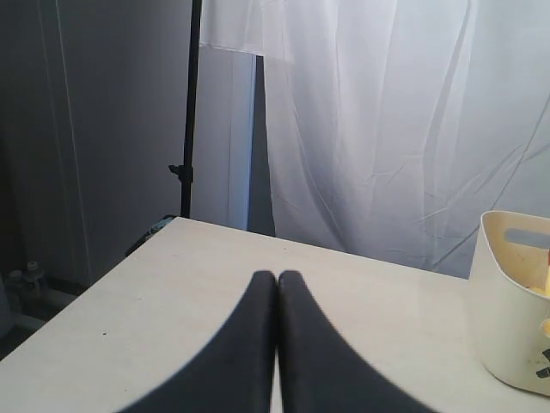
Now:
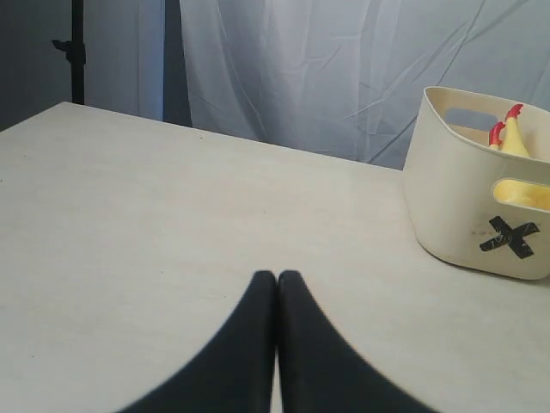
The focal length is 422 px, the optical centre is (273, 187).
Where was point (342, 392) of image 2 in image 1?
on the gripper
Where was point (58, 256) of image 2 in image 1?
hidden
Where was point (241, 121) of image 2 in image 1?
[317, 219]
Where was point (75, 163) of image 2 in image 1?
[190, 279]
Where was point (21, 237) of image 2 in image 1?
[159, 353]
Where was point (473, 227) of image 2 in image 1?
[528, 356]
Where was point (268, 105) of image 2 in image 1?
[341, 208]
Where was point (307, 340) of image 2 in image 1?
on the gripper
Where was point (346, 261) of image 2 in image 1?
[414, 381]
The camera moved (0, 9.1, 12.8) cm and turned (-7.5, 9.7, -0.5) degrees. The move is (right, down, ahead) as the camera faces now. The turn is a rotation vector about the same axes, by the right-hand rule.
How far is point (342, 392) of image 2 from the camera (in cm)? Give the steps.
In image 1: it moves with the camera, so can't triangulate
Depth by eye ≈ 6.3 cm
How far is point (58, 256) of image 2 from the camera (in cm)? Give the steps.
In image 1: hidden, so can't triangulate
Depth by eye ≈ 39.1 cm
